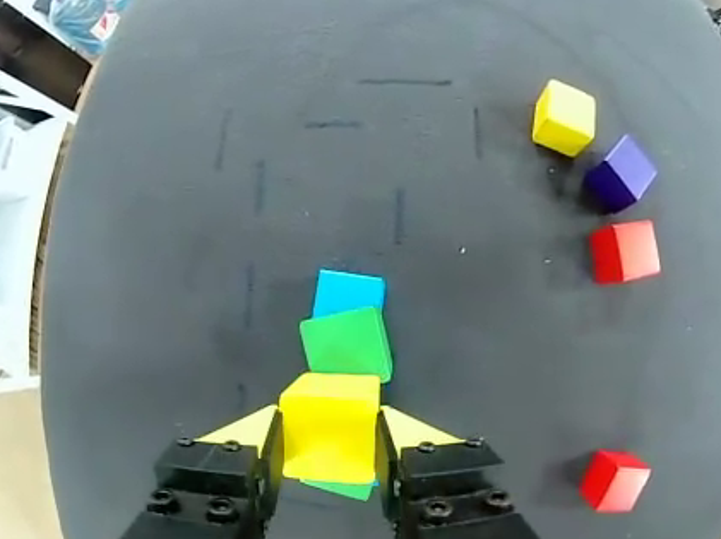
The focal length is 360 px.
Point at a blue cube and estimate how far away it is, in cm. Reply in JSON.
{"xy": [339, 291], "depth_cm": 16.9}
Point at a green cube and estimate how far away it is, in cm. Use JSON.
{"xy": [343, 343], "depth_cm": 13.6}
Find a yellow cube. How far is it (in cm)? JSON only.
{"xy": [564, 120], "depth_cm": 14.9}
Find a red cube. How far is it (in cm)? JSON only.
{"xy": [625, 248], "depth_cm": 13.8}
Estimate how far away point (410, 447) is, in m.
0.08
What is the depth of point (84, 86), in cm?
121.1
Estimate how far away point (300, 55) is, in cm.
21.9
